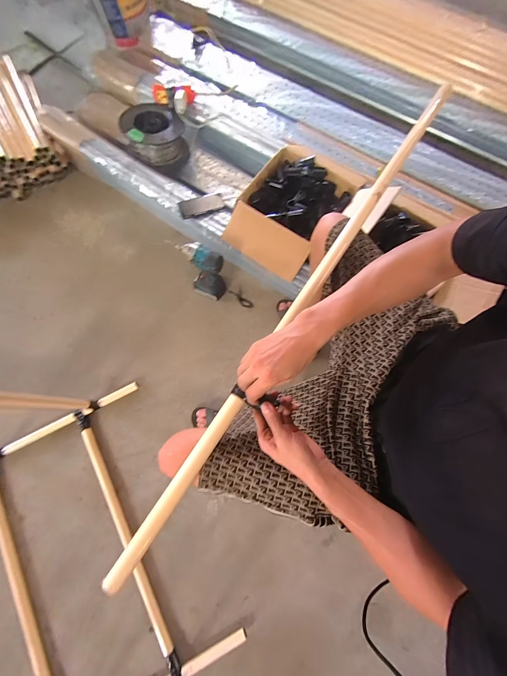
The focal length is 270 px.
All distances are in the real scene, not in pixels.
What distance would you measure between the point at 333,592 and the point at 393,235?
114.1 centimetres

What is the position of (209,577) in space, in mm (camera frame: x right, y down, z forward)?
(-139, 762, 769)

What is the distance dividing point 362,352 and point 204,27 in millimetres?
1920

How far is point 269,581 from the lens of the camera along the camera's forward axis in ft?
2.54

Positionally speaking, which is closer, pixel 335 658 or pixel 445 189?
pixel 335 658

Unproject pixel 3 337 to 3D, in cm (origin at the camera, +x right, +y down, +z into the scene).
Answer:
(-95.2, 1.3, 103.0)

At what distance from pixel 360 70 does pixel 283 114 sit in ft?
1.46

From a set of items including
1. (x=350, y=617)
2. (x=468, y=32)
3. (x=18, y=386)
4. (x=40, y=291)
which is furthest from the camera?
(x=468, y=32)

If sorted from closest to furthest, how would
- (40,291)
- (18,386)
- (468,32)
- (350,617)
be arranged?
1. (350,617)
2. (18,386)
3. (40,291)
4. (468,32)

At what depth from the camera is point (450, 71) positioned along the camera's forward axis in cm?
132.3

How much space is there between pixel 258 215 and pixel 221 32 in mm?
1214

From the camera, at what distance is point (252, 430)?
0.47m

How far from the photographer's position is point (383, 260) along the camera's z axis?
0.39 metres

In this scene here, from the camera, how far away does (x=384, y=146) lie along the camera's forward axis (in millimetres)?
1190

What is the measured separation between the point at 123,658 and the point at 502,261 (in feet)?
4.20

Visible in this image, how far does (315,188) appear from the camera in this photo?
0.97m

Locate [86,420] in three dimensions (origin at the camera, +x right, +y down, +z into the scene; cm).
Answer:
(-58.5, 29.8, 91.3)

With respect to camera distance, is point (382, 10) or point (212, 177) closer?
point (212, 177)

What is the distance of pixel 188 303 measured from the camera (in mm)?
1051

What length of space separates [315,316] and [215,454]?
0.891 feet

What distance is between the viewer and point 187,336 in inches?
39.69

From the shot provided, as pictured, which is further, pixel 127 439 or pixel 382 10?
pixel 382 10

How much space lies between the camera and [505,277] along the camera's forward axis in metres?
0.29
